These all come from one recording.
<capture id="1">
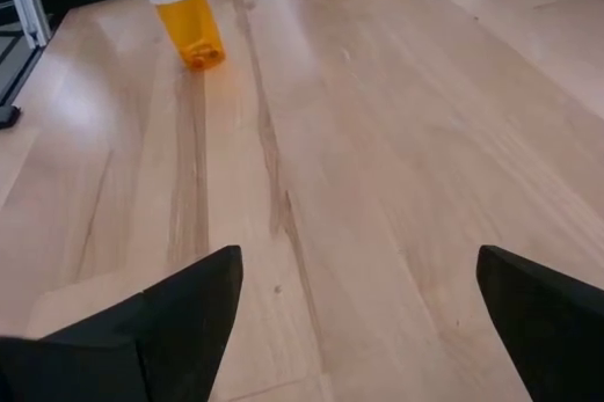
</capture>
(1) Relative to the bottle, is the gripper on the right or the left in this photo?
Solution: right
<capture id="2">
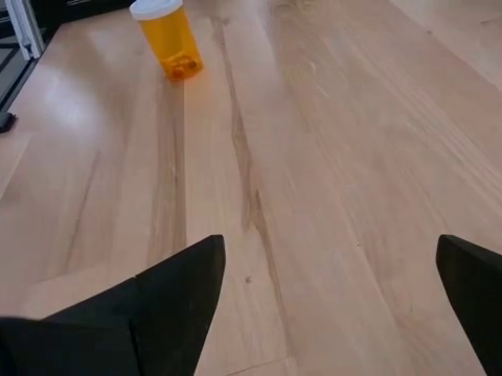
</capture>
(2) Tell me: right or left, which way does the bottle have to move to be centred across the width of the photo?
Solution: right
